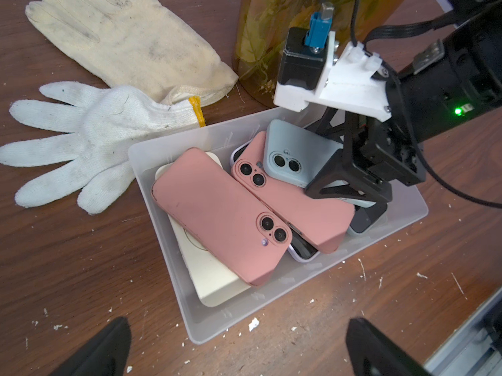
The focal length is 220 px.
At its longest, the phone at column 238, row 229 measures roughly 14.8 centimeters.
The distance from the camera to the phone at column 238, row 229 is 23.7 centimeters.
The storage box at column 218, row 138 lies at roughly 26.5 centimeters from the camera.
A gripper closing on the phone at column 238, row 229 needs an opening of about 7.1 centimeters.
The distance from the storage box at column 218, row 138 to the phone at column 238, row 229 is 10.3 centimeters.
